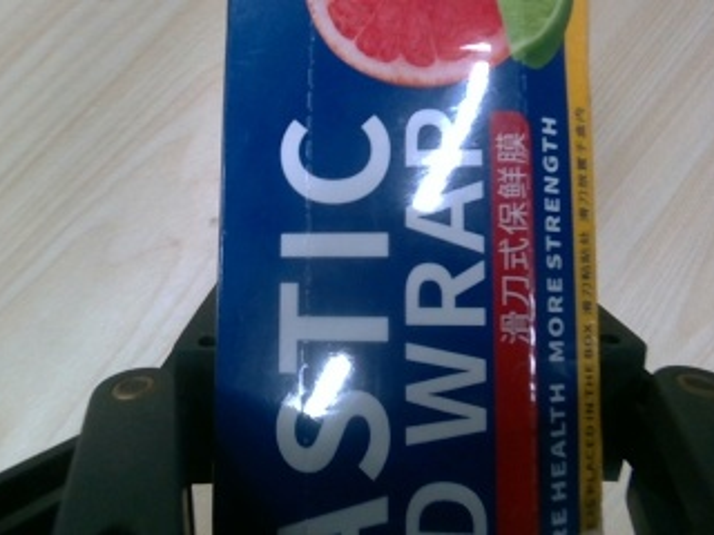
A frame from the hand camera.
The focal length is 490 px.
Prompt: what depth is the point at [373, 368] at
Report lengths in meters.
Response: Around 0.068 m.

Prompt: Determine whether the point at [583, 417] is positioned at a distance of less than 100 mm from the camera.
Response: Yep.

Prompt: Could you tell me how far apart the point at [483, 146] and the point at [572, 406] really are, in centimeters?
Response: Around 3.9 cm.

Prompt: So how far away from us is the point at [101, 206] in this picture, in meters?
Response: Around 0.160 m.

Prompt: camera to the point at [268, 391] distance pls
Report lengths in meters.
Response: Around 0.068 m.

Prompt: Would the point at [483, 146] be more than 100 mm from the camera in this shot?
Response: Nope.

